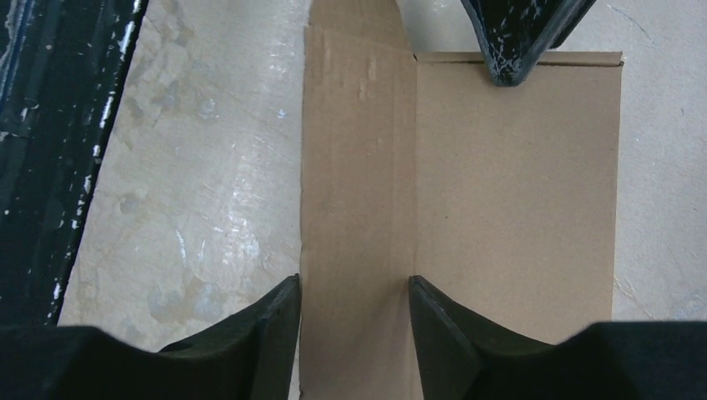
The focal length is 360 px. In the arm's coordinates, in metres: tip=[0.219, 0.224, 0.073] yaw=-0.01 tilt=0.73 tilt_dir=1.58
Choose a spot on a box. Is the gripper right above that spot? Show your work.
Box: at (460, 167)
Where the gripper would land: (356, 265)
Offset right in the picture ≈ 0.045 m
Offset up in the picture ≈ 0.042 m
Picture right, in the arm's axes = (cos(yaw), sin(yaw)) = (cos(-0.01), sin(-0.01)) = (1.000, -0.010)
Picture up, in the arm's axes = (-sin(yaw), cos(yaw)) = (0.010, 1.000)
Move = offset right × picture right + offset up × picture up = 0.045 × (1.000, -0.010) + 0.042 × (0.010, 1.000) = (0.045, 0.042) m
New position = tip + move = (0.219, 0.224) + (0.045, 0.042) = (0.264, 0.266) m
Distance to move = √(0.045² + 0.042²) = 0.062 m
Lined up (within 0.02 m)? 0.062 ≥ 0.02, so no
